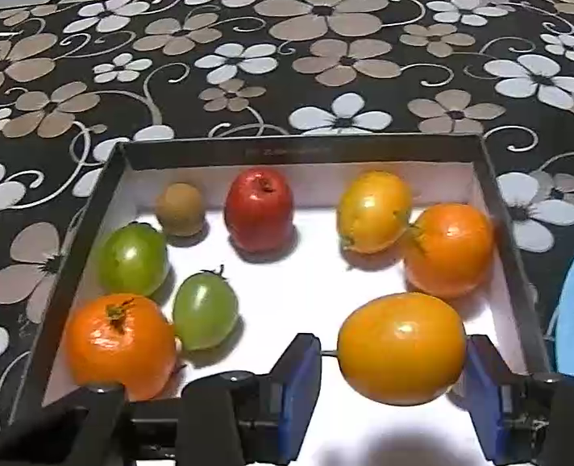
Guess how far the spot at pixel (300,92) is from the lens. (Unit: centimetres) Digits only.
37.9
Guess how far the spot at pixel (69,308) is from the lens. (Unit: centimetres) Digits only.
22.8
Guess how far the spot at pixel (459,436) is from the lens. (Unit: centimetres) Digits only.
20.4
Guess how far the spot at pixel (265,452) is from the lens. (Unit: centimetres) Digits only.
10.6
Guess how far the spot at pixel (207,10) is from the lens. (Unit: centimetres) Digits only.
48.2
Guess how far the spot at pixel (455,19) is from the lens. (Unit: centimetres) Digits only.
44.3
